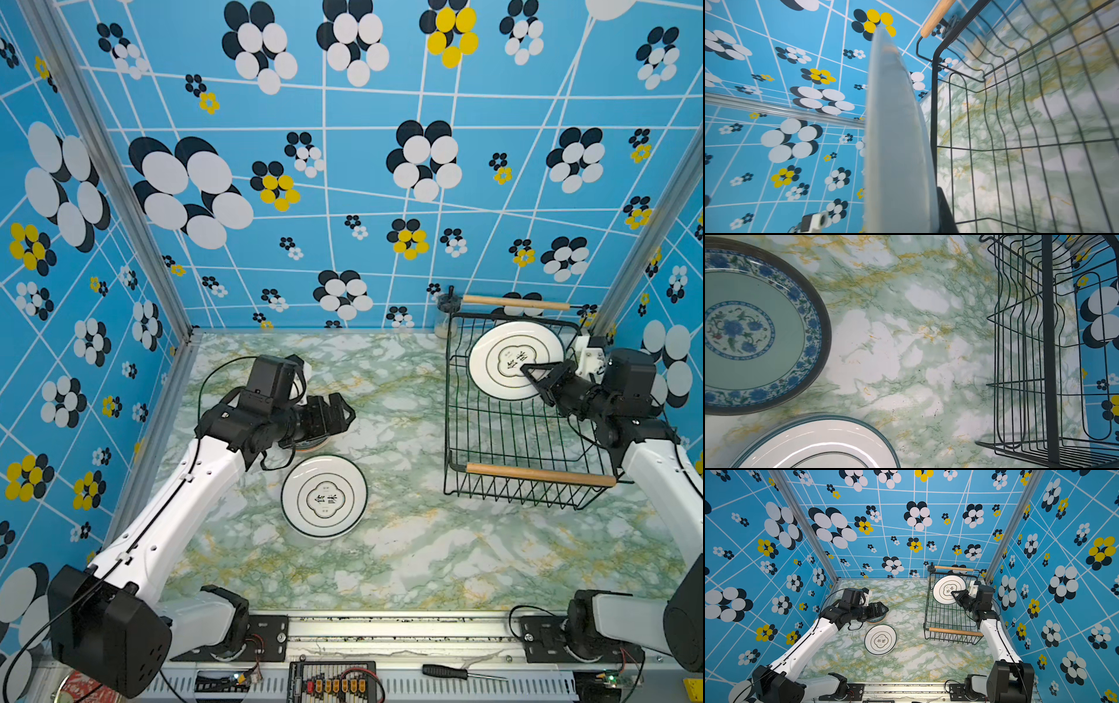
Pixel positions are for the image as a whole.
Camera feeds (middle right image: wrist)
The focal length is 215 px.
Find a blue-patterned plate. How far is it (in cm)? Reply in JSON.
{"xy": [718, 323], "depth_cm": 19.5}
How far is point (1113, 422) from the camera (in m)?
0.648
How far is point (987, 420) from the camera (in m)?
0.419
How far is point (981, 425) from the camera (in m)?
0.409
